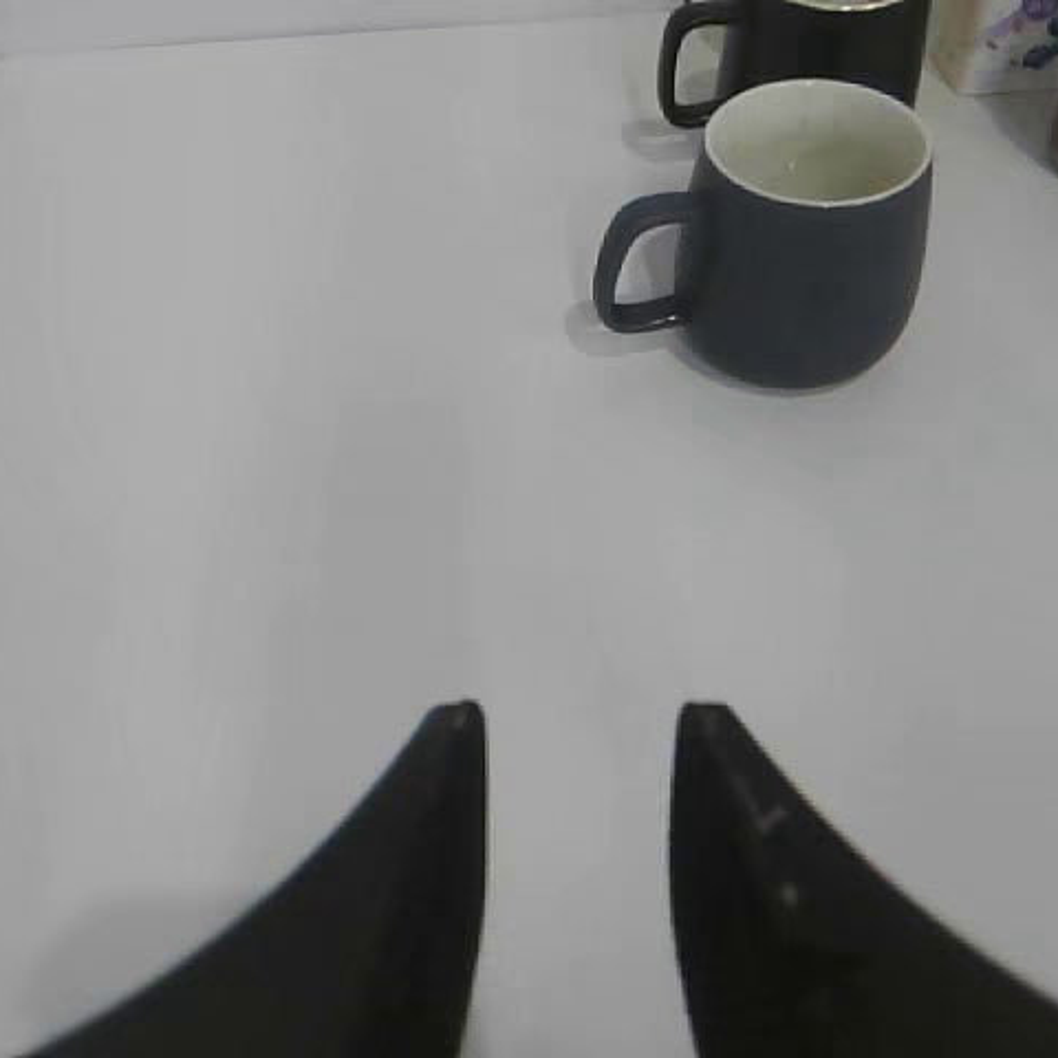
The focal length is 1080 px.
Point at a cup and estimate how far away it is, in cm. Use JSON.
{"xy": [803, 208], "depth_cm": 35.4}
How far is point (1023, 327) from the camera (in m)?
0.427
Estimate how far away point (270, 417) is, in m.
0.404
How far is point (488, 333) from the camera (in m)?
0.433
